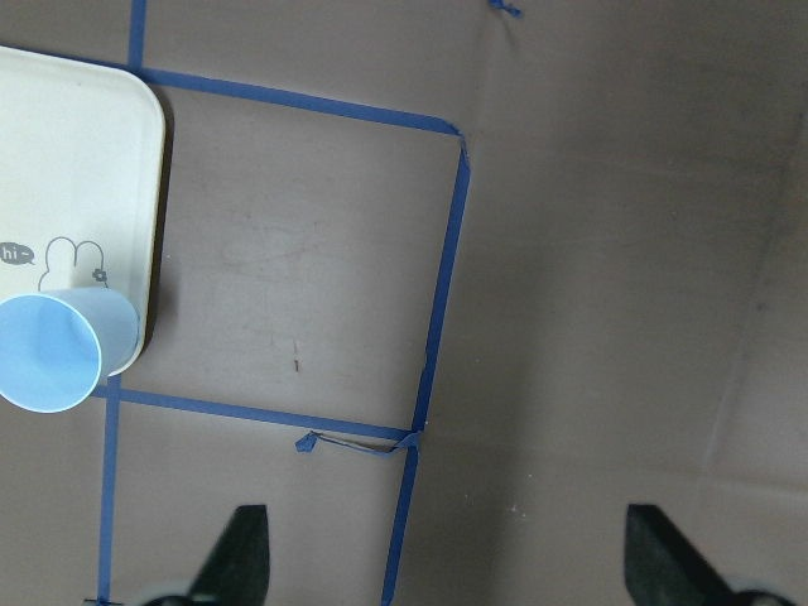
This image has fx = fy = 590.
Is the target, the cup near (68, 337), left or right of where the fingers are?

left

Would the cup near (68, 337) remain out ahead of the end effector after it moves 200 mm forward? Write 1 for yes and 0 for no.

1

